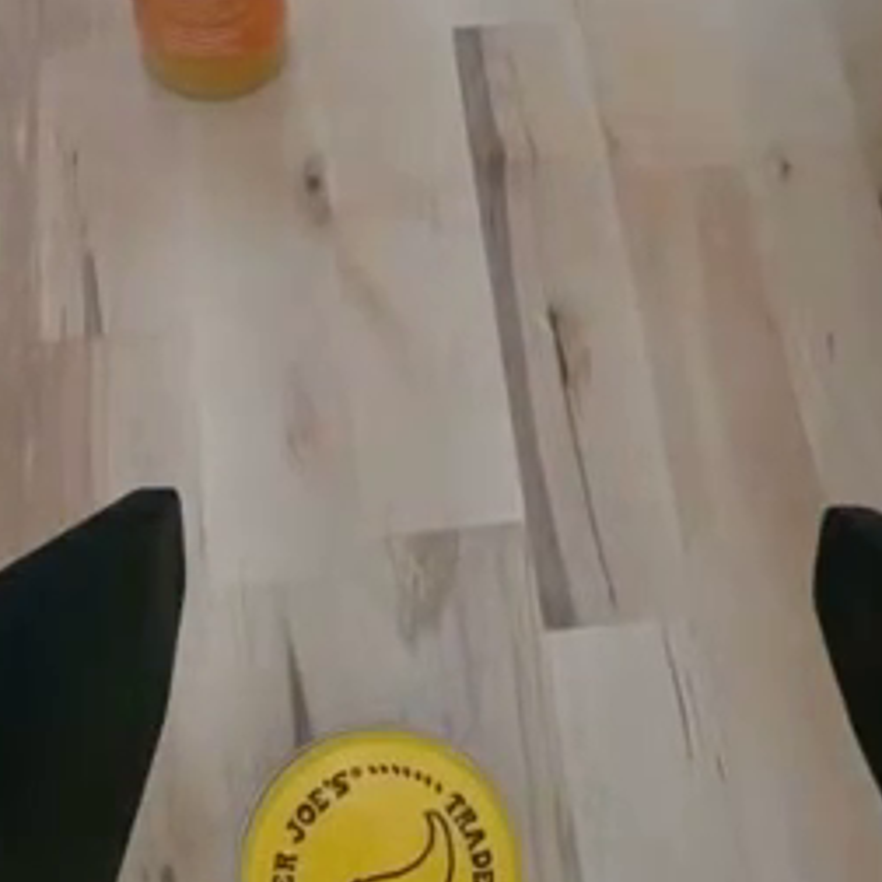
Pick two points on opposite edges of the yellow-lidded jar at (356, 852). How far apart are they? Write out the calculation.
Actual span: about 4.7 cm
Endpoints: (243, 852), (519, 852)
Span in pixels = 519 - 243 = 276 px
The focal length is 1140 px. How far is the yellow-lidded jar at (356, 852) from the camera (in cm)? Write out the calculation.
Distance = focal length * actual span / span in pixels = 1140 * 4.7 / 276 = 19.4 cm
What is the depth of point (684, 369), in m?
0.345
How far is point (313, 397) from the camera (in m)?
0.333
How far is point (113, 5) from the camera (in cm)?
37.2
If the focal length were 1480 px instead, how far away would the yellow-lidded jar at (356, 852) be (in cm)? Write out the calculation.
Distance = focal length * actual span / span in pixels = 1480 * 4.7 / 276 = 25.2 cm
